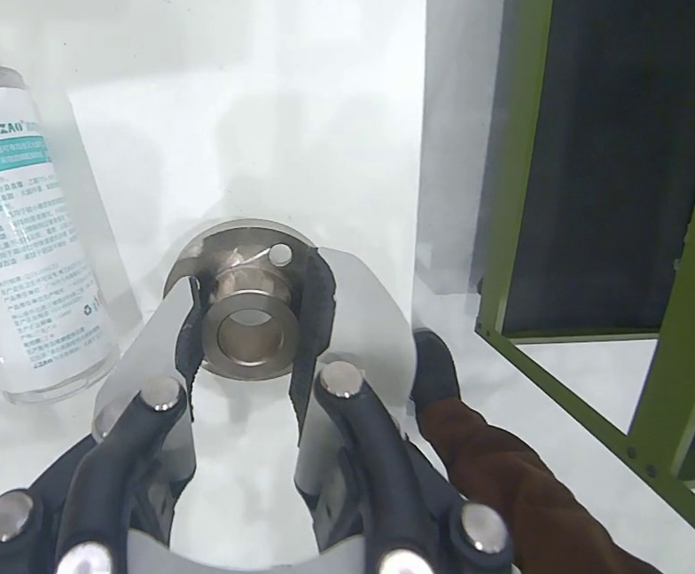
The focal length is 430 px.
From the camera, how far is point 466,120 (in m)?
0.763

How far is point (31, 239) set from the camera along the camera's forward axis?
106mm

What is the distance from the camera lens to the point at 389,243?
0.154 metres

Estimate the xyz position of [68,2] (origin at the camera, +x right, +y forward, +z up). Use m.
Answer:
(-0.082, 0.111, 0.086)

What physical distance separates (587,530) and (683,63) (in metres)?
0.652

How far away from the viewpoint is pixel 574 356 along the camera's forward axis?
0.966 meters

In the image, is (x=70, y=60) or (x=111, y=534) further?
(x=70, y=60)

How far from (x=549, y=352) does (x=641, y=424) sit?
0.488m

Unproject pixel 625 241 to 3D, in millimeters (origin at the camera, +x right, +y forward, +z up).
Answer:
(433, 750, 70)

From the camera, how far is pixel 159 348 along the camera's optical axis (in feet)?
0.309

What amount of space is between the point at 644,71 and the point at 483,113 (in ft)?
0.727

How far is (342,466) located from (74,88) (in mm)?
134

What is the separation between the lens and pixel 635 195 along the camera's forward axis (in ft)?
2.382

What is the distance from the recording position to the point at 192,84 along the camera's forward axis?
125mm

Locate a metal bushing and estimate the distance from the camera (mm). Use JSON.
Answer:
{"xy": [247, 324], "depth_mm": 125}

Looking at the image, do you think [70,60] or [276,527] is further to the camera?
[276,527]

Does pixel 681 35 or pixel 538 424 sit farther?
pixel 538 424

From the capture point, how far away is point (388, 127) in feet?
0.460
